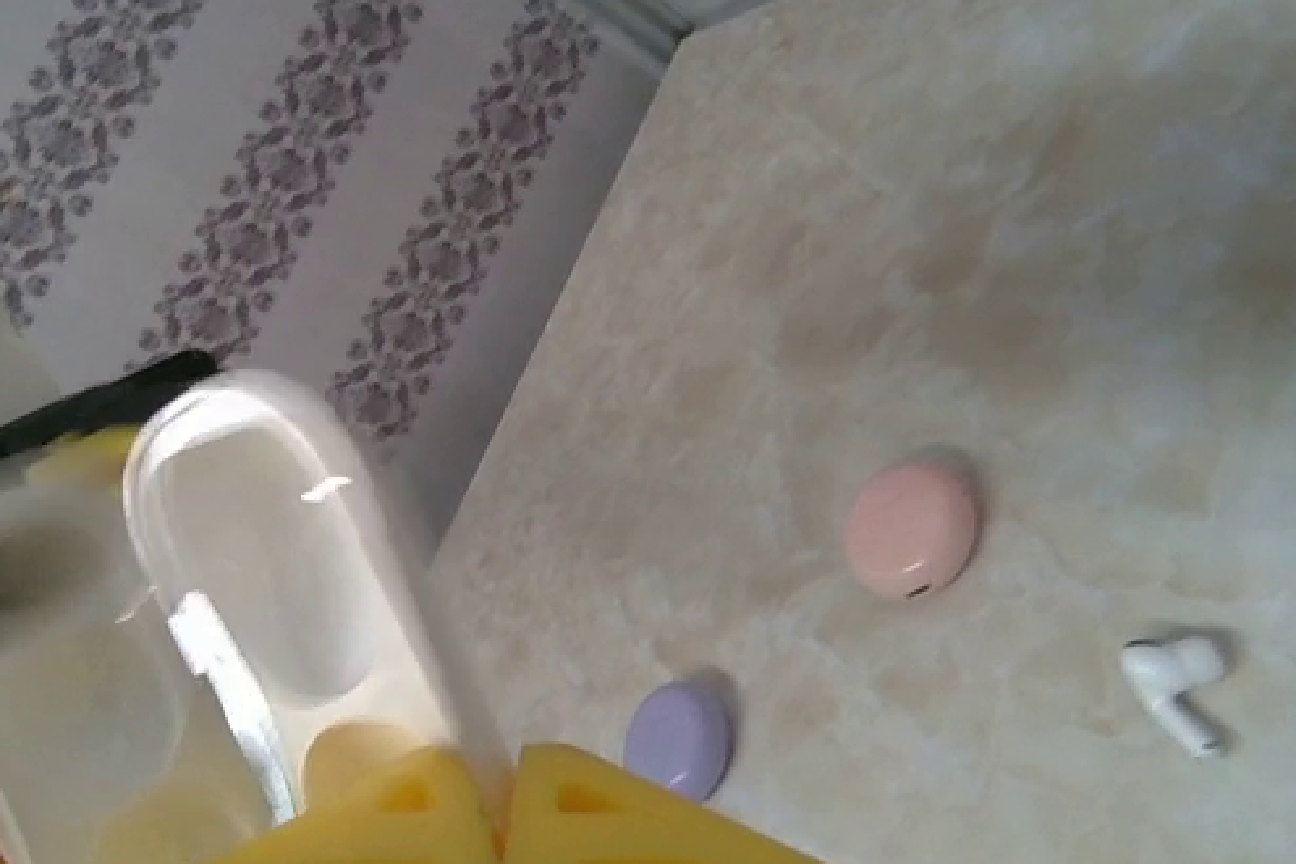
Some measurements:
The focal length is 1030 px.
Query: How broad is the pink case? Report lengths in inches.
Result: It's about 1.9 inches across.
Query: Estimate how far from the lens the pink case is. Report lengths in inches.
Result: It's about 13.7 inches away.
